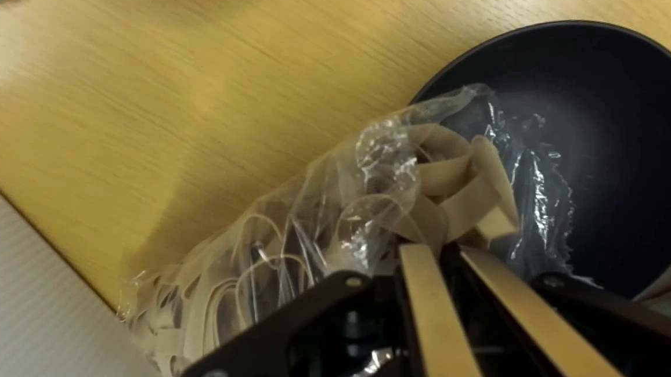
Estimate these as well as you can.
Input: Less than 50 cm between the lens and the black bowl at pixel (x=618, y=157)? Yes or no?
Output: Yes
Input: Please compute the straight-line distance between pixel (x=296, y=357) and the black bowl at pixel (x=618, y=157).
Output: ~23.8 cm
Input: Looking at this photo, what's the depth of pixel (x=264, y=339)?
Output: ~9.4 cm
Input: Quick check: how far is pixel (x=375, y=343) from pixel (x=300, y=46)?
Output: ~19.0 cm
